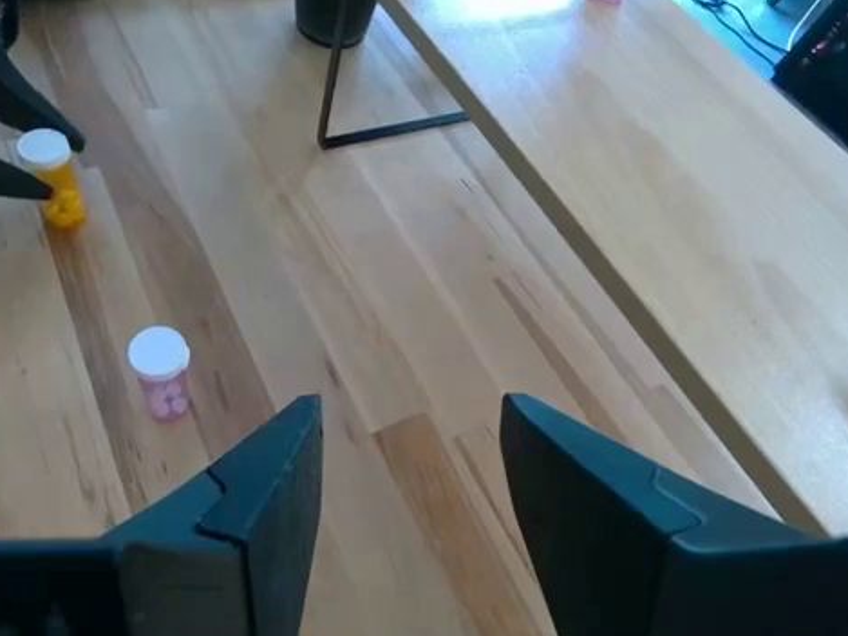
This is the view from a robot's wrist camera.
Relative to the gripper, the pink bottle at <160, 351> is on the left.
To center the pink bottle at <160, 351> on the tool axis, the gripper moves 4.3 in to the left and 2.2 in down.
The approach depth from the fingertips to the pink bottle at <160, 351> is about 6.2 in.
